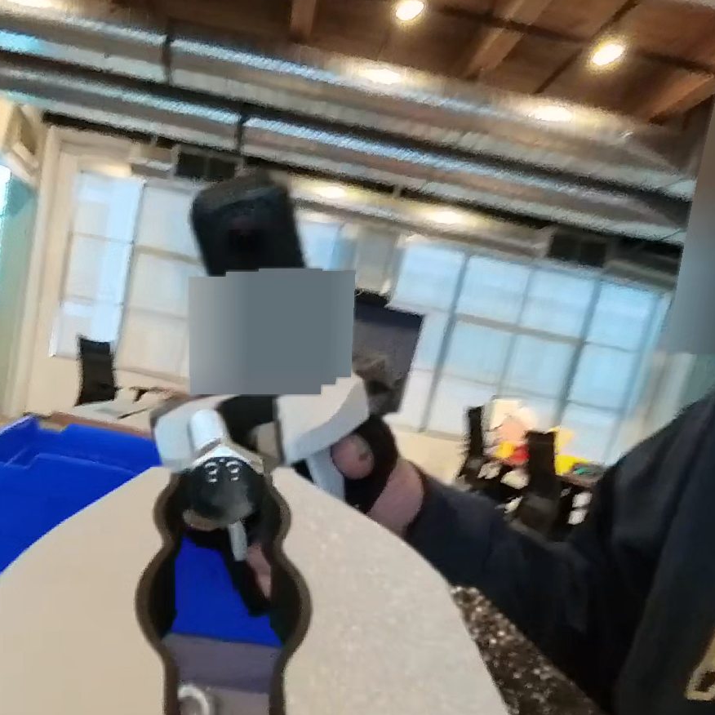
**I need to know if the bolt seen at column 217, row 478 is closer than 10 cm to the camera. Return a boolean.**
False

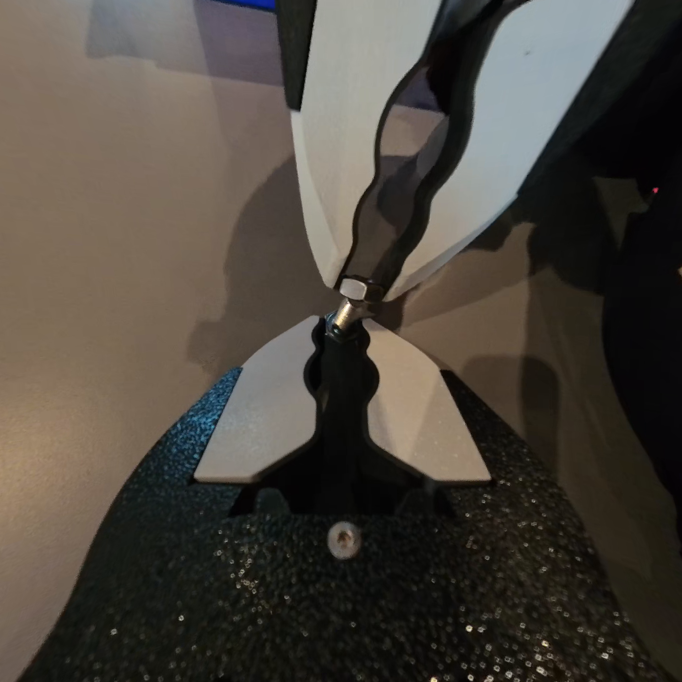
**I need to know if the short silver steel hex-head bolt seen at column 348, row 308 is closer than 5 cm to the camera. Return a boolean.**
False

